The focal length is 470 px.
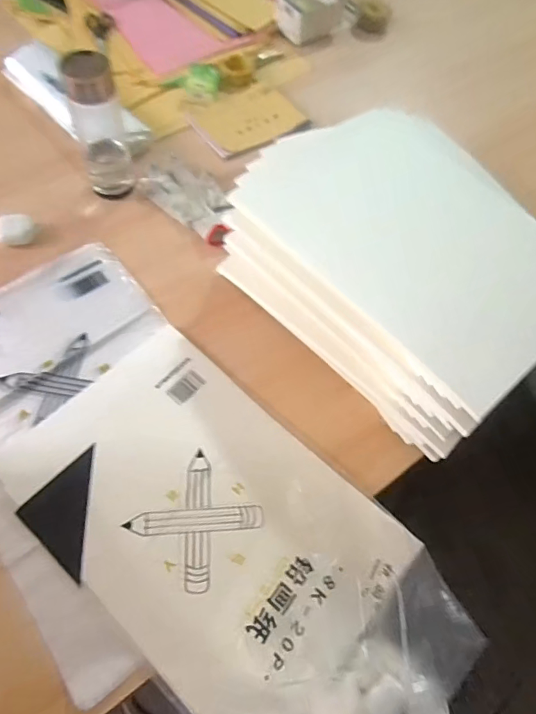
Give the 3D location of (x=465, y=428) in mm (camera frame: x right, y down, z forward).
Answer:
(189, 68, 452)

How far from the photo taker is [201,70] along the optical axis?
2.817 feet

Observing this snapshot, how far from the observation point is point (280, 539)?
0.499 meters

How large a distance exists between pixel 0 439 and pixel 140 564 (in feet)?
0.710

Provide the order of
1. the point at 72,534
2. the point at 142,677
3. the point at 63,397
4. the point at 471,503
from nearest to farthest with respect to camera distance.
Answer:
1. the point at 142,677
2. the point at 72,534
3. the point at 63,397
4. the point at 471,503

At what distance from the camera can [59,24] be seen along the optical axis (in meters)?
0.897

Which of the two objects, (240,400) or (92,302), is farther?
(92,302)

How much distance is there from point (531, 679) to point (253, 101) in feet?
4.743

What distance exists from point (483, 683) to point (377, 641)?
0.971m

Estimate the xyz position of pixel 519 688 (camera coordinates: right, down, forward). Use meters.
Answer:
(0.605, 0.796, 1.135)

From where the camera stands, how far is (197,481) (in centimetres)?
52.8

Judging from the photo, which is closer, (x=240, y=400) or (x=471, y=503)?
(x=240, y=400)

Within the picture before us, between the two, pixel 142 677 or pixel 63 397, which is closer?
pixel 142 677

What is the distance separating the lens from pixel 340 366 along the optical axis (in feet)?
1.882

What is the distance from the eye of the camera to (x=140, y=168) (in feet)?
2.440

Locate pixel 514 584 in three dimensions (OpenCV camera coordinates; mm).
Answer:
(667, 615, 1277)

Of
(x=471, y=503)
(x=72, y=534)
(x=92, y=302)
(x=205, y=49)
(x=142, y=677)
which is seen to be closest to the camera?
(x=142, y=677)

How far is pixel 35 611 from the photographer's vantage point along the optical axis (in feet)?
1.504

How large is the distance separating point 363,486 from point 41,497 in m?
0.354

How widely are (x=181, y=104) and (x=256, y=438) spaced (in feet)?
2.046

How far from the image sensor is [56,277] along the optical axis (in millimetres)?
645

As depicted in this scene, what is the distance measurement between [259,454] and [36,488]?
24.4cm

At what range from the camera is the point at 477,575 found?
4.056 ft
